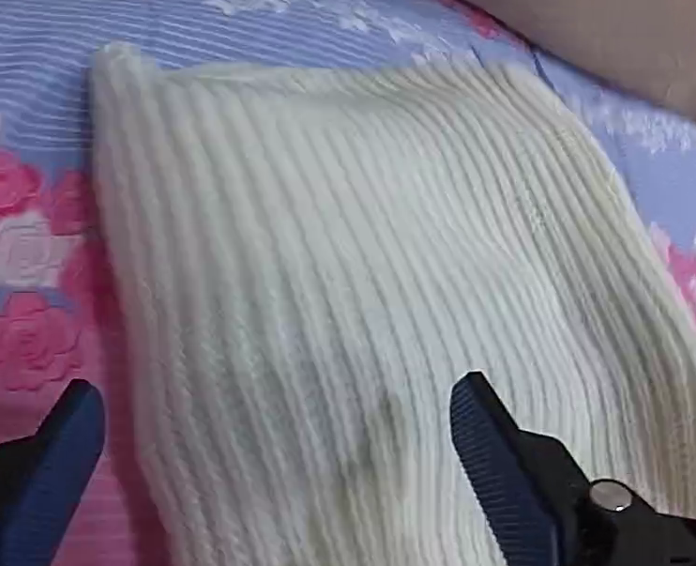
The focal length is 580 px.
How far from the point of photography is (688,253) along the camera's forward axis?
0.426 meters

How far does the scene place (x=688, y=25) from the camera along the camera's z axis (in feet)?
1.771

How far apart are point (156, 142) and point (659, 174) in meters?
0.458

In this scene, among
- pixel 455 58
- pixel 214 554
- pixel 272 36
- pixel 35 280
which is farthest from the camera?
pixel 455 58

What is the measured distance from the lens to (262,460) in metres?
0.157

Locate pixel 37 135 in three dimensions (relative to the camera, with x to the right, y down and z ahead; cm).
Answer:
(-13.3, -6.3, 22.0)

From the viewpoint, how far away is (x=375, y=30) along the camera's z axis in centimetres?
36.6

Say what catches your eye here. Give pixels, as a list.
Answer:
- folded white knit sweater [369, 312]

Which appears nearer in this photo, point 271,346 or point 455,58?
point 271,346

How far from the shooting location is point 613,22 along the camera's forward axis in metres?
0.524

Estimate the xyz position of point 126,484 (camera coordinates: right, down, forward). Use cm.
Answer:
(-6.8, 6.6, 16.7)

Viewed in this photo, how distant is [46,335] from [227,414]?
7.6cm

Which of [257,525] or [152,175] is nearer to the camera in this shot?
[257,525]

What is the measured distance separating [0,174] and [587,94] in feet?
1.620

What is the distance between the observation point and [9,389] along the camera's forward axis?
0.165m

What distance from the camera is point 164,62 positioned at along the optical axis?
273 millimetres

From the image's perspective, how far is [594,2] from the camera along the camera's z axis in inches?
19.68

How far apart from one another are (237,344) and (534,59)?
44.3 centimetres
